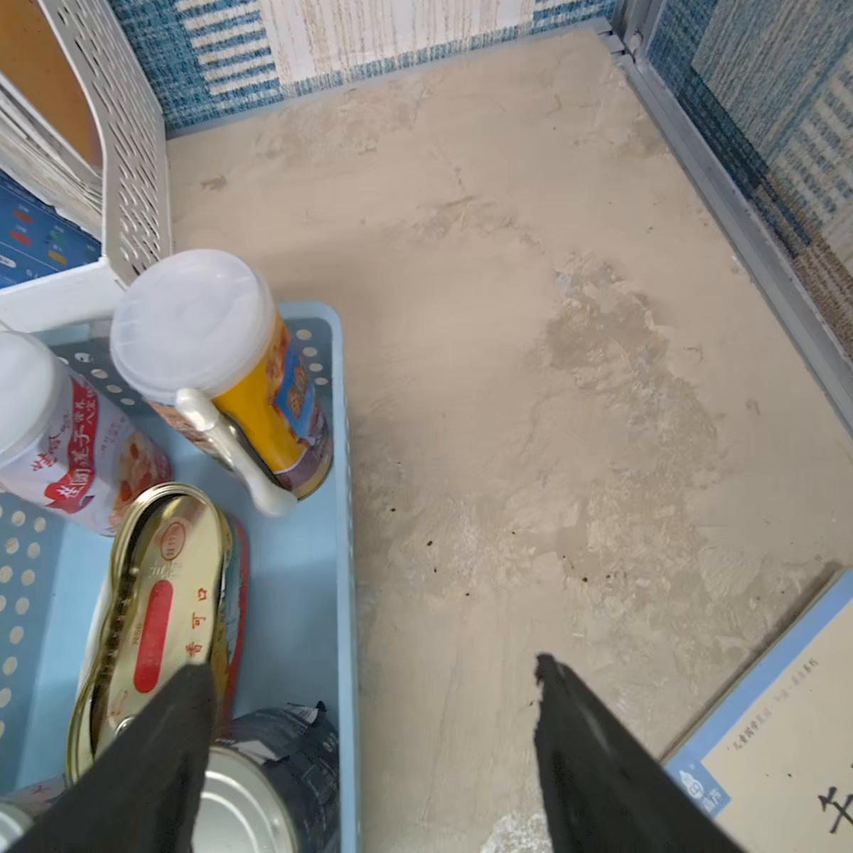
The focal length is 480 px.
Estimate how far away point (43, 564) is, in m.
0.300
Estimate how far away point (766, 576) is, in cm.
26.7
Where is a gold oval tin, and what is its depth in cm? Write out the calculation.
Location: (179, 555)
Edges: (102, 627), (237, 660)
Apparent span = sqrt((237 - 102)^2 + (660 - 627)^2) = 139 px
True span: about 7.3 cm
Distance = focal length * true span / apparent span = 480 * 7.3 / 139 = 25.2 cm
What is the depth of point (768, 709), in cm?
24.0
